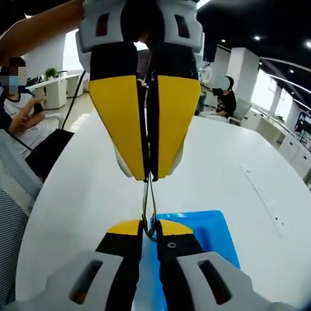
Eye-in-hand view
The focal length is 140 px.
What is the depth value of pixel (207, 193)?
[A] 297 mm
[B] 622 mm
[A] 297 mm
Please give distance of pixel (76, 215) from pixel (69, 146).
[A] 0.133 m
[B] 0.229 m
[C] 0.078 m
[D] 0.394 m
[B] 0.229 m
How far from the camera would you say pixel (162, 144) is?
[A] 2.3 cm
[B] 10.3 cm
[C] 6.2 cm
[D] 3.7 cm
[C] 6.2 cm
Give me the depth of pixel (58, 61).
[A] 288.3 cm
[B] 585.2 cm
[A] 288.3 cm
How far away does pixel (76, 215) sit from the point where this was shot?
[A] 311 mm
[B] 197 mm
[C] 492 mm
[B] 197 mm
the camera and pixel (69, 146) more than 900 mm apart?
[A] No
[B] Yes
[A] No
